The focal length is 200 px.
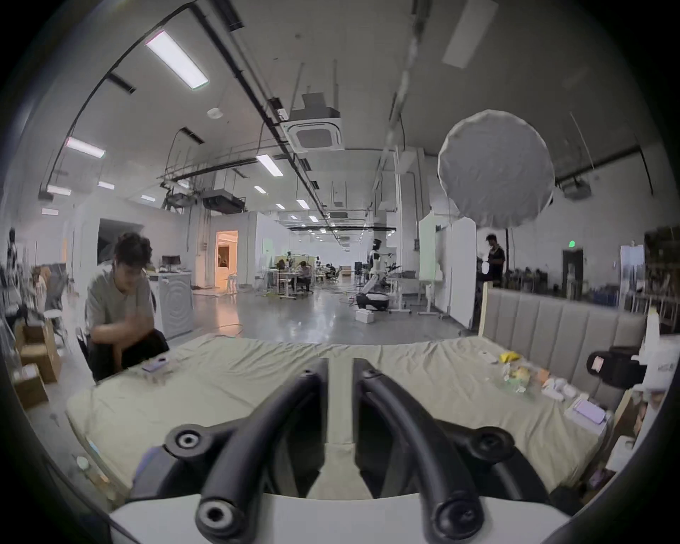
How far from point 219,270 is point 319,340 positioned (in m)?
6.246

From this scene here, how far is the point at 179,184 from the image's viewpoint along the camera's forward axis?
197.33 inches

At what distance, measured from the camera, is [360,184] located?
848.0 cm

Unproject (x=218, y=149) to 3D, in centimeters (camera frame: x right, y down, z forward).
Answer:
(-432.4, -437.9, 544.9)

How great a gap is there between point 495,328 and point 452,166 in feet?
3.606

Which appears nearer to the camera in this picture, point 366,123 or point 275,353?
point 275,353

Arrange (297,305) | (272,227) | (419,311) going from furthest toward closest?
(272,227), (297,305), (419,311)

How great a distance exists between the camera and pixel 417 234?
5.975 metres

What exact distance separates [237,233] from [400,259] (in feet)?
19.661

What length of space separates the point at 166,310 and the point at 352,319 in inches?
115.36

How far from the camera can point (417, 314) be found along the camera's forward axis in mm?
3858

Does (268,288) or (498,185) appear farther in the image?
(268,288)

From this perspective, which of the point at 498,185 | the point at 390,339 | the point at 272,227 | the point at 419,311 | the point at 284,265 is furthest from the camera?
the point at 272,227

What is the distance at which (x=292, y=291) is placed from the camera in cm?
616.2

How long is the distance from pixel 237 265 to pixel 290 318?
4.509m

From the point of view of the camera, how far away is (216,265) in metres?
6.771

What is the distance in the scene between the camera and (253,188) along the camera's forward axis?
7.394 meters

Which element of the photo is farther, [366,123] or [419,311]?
[366,123]

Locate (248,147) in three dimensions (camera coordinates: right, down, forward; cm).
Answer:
(-312.5, -430.4, 556.8)

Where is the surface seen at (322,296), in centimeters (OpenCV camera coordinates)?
(-53.7, 71.3, 592.6)

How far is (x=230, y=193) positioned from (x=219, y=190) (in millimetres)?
436

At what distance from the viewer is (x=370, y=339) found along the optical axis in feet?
8.333

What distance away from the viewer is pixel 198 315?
3260mm
